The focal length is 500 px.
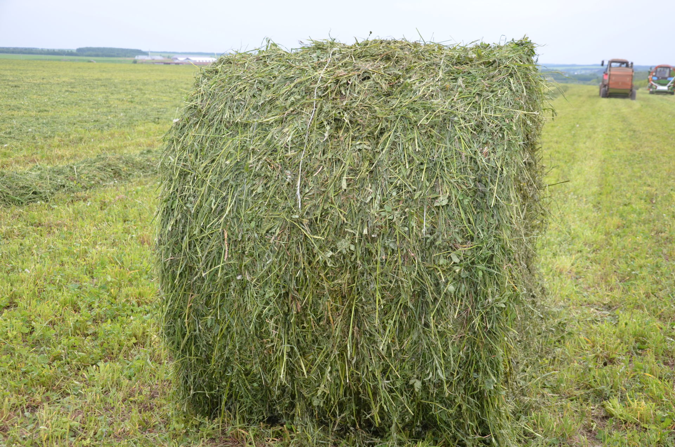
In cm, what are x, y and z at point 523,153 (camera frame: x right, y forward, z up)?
(129, 347, 48)

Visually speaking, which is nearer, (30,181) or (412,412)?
(412,412)

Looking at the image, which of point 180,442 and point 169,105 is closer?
point 180,442

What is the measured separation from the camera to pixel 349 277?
2.79 m

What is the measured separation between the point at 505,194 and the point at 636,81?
6256 centimetres

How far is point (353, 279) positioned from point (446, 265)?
20.4 inches

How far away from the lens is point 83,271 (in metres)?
5.03

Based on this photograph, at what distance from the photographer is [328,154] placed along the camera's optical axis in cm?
290

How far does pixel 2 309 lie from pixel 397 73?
396 centimetres

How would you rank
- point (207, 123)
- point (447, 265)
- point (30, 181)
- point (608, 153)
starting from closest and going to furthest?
point (447, 265) → point (207, 123) → point (30, 181) → point (608, 153)

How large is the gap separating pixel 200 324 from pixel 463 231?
1.71m

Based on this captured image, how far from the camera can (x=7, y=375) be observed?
356 cm

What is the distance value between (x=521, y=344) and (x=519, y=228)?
1.02 m

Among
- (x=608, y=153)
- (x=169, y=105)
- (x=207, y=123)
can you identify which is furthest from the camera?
(x=169, y=105)

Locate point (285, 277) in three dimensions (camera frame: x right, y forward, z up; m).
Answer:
(-0.30, 2.86, -0.31)

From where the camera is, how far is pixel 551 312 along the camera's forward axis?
181 inches

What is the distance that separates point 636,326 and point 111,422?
13.9 ft

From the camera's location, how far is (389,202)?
2.78 meters

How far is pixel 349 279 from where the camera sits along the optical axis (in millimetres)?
2791

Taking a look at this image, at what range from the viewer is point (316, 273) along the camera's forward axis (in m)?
2.82

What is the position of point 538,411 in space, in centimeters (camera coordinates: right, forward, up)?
(136, 338, -127)

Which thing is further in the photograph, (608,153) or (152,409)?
(608,153)

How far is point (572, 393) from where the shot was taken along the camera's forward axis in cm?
366
